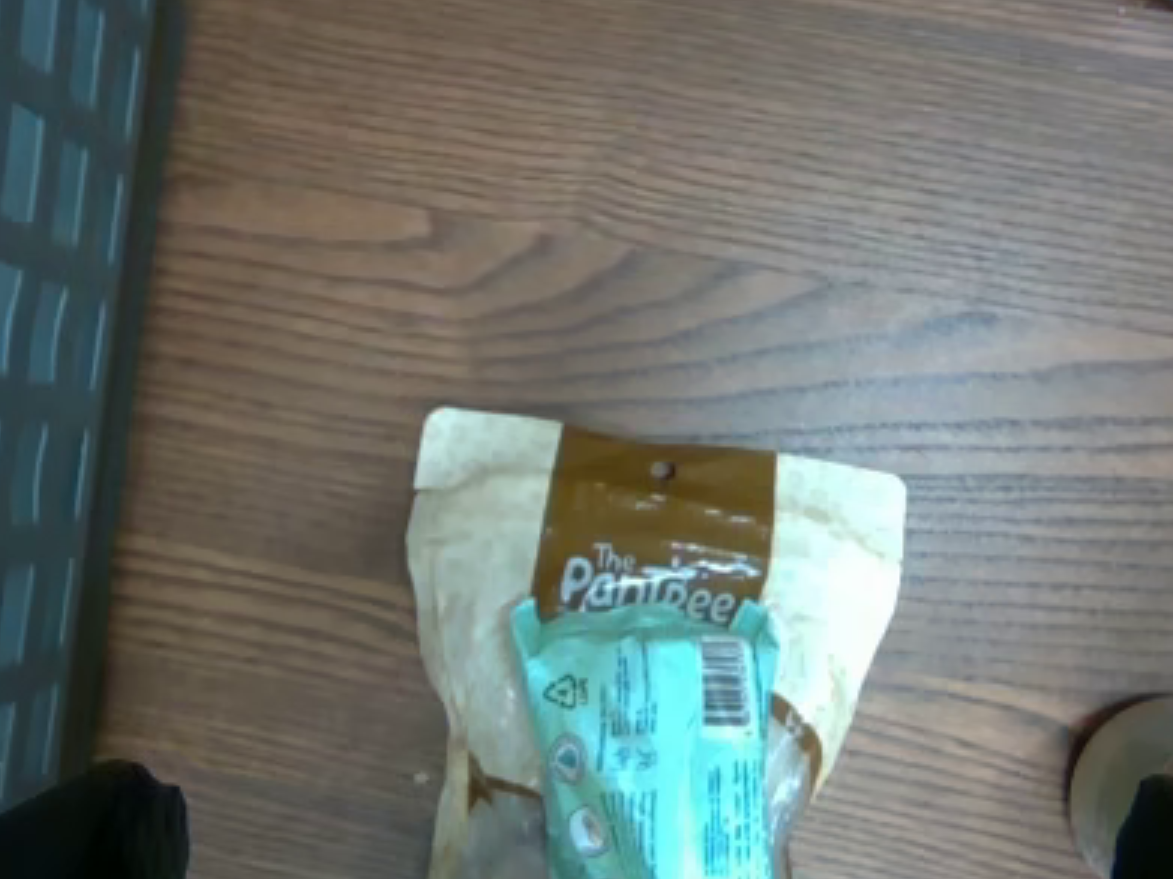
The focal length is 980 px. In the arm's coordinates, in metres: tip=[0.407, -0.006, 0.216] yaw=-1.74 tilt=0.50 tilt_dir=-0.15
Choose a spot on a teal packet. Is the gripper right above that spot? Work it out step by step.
Teal packet: at (646, 679)
Going straight down, the gripper lands at: (640, 621)
Error right in the picture ≈ 0.002 m
Error up in the picture ≈ -0.015 m
Picture right, in the arm's axes = (cos(yaw), sin(yaw)) = (cos(-1.74), sin(-1.74)) = (-0.168, -0.986)
Picture up, in the arm's axes = (-sin(yaw), cos(yaw)) = (0.986, -0.168)
Move = error right * picture right + error up * picture up = 0.002 * (-0.168, -0.986) + (-0.015) * (0.986, -0.168) = (-0.015, 0.001) m
New position = tip + move = (0.407, -0.006) + (-0.015, 0.001) = (0.392, -0.005) m
Distance to move = sqrt((-0.015)^2 + 0.001^2) = 0.015 m
Lined up (within 0.02 m)? 0.015 < 0.02, so yes
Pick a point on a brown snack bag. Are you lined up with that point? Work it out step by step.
Brown snack bag: at (580, 520)
Going straight down, the gripper lands at: (640, 621)
Error right in the picture ≈ -0.019 m
Error up in the picture ≈ 0.028 m
Picture right, in the arm's axes = (cos(yaw), sin(yaw)) = (cos(-1.74), sin(-1.74)) = (-0.168, -0.986)
Picture up, in the arm's axes = (-sin(yaw), cos(yaw)) = (0.986, -0.168)
Move = error right * picture right + error up * picture up = -0.019 * (-0.168, -0.986) + 0.028 * (0.986, -0.168) = (0.031, 0.014) m
New position = tip + move = (0.407, -0.006) + (0.031, 0.014) = (0.438, 0.008) m
Distance to move = sqrt(0.031^2 + 0.014^2) = 0.034 m
Lined up (within 0.02 m)? 0.034 >= 0.02, so no
